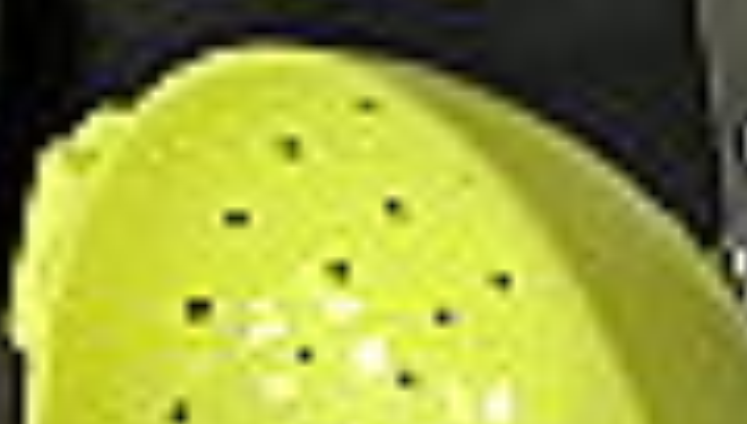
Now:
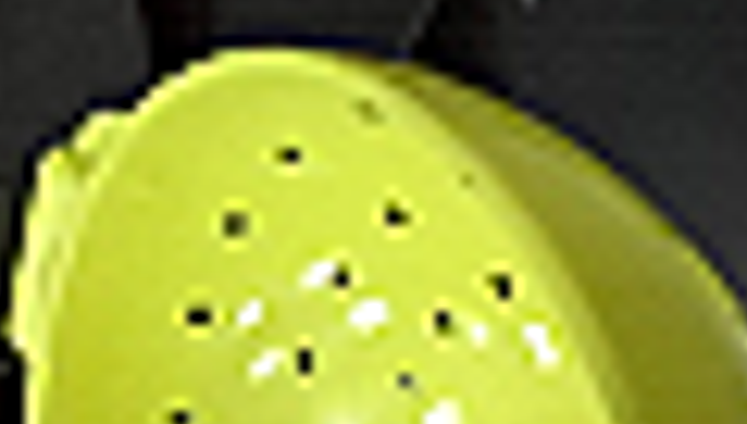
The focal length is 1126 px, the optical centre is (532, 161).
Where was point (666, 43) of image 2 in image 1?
hidden
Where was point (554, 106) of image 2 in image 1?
hidden
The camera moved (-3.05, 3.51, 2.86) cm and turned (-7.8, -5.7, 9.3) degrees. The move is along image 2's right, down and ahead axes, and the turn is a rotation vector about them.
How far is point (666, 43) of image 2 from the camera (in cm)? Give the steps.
In image 1: hidden, so can't triangulate
Depth ≈ 46.7 cm
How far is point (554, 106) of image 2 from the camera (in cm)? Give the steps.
In image 1: hidden, so can't triangulate
Depth ≈ 48.8 cm
